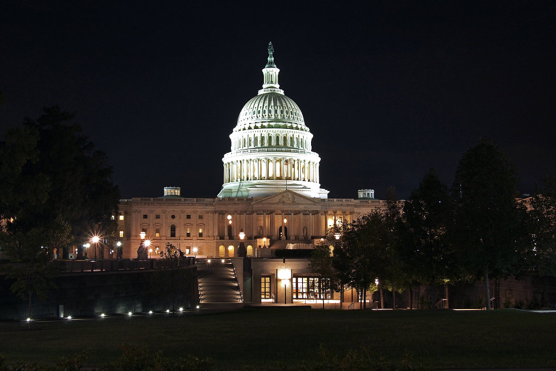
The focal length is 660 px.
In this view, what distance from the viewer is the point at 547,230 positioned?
45875mm

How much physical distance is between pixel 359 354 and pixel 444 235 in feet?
89.9

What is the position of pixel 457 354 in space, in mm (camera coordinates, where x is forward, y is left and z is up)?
(20312, -5557, -5221)

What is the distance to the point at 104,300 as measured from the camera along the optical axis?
147 ft

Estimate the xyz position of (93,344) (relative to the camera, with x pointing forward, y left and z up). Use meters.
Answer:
(23.14, 6.50, -5.58)

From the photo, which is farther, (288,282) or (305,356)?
(288,282)

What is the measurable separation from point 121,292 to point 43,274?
12.8 m

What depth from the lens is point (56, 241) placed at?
56.3 metres

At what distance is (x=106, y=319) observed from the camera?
37.2m

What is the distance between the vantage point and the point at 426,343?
72.6 feet

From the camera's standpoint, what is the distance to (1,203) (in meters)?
45.8

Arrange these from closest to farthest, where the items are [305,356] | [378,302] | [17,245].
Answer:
[305,356] < [17,245] < [378,302]

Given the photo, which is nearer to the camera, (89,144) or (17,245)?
(17,245)

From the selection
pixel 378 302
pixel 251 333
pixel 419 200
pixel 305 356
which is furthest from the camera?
pixel 378 302

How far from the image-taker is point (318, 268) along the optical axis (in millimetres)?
68875

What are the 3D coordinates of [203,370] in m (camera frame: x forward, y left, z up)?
(15.04, 1.71, -4.24)

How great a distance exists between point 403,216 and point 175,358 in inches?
1225

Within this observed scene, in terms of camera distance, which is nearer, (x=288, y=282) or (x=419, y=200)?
(x=419, y=200)

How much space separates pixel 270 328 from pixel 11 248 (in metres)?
16.4

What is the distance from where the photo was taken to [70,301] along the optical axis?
41594 mm

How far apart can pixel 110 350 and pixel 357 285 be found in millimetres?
35165

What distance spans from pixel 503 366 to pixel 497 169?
24984 millimetres

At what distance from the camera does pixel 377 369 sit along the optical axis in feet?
48.4
